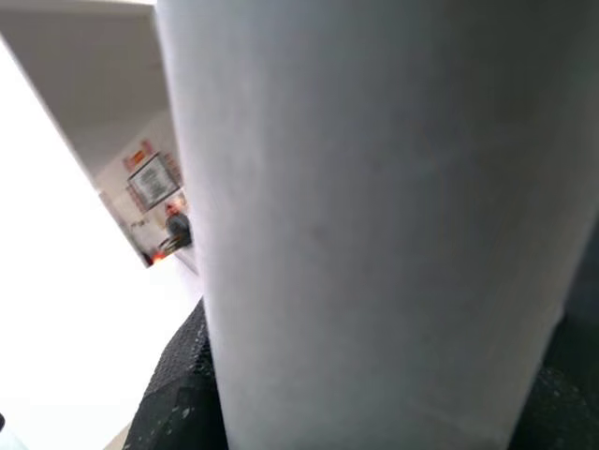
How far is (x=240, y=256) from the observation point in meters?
0.05

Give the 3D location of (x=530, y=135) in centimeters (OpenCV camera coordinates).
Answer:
(2.6, -1.0, 4.3)

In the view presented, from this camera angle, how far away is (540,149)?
44 millimetres

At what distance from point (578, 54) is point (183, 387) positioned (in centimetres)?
6.9

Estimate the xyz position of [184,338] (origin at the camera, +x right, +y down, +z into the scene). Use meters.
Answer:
(-0.021, 0.021, 0.069)

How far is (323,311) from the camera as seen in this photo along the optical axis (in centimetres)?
5.1

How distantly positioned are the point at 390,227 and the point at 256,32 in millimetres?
27

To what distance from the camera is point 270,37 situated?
41 millimetres

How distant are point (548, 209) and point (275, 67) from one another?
38 mm

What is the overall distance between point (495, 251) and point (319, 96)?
29mm

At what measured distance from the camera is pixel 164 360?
0.07 meters

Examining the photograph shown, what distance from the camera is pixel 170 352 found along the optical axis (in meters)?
0.07

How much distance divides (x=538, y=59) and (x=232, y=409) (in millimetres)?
63

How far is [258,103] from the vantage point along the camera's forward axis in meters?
0.04

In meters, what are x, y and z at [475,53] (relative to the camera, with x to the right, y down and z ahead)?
(0.018, -0.017, 0.039)

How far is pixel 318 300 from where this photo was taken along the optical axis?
0.165 ft

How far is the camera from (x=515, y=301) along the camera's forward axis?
2.07 inches

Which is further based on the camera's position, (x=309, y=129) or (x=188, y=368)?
(x=188, y=368)

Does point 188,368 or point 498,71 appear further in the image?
point 188,368

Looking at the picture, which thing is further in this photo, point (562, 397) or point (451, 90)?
point (562, 397)

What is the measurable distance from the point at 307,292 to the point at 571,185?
37 millimetres
